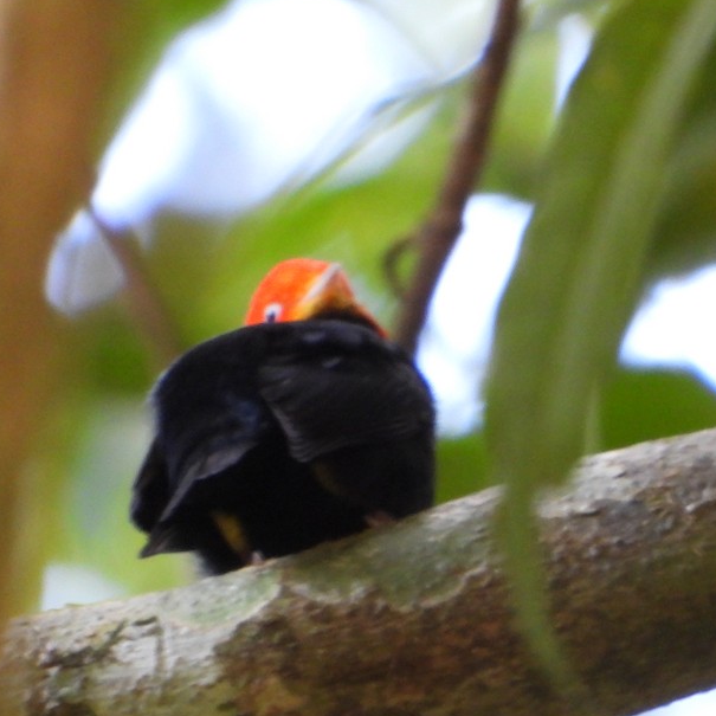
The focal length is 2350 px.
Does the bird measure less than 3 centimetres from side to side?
no
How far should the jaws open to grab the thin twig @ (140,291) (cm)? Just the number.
0.7
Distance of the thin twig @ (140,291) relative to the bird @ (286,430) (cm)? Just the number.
11.9
